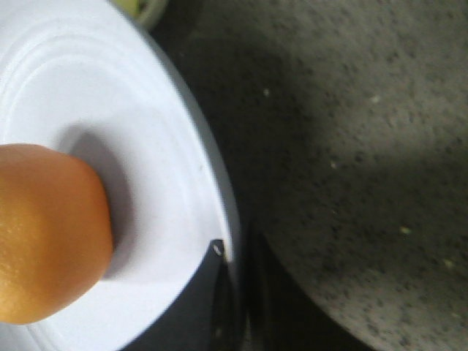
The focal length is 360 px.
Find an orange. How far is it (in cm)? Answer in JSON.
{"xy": [55, 239], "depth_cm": 13.3}
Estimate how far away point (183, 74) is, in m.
0.181
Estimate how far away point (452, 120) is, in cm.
12.2
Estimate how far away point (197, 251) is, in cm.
13.7
